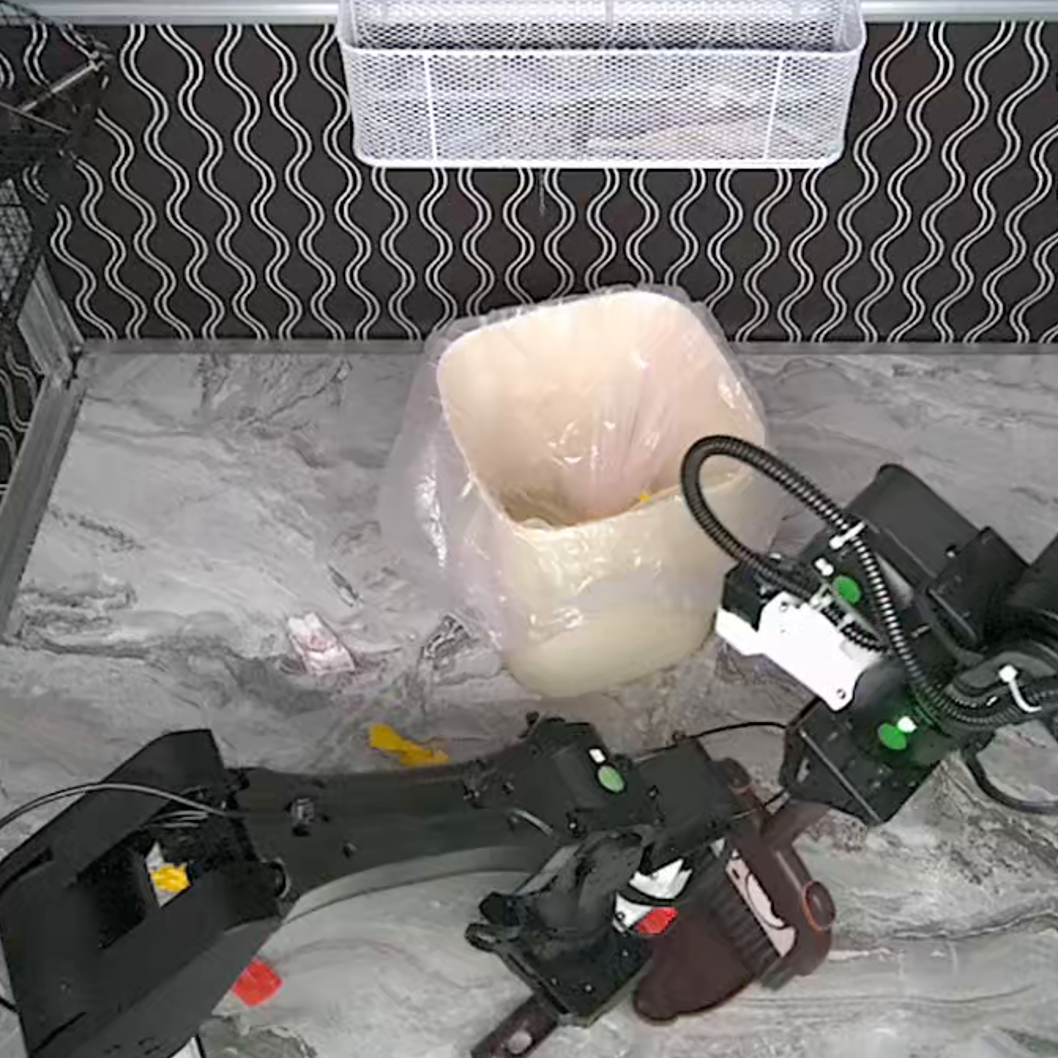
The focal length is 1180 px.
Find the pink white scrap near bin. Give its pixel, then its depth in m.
(320, 648), 0.997 m
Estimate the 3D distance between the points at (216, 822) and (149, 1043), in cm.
8.5
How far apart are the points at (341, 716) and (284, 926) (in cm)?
49.5
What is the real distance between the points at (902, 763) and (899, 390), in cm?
67.0
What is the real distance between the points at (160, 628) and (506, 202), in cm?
51.0
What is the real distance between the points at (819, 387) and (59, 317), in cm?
78.6
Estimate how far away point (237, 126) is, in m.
1.075
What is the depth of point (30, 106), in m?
0.936
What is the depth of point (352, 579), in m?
1.055
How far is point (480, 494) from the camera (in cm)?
78.6
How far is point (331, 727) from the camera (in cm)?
96.2
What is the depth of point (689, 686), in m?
0.984
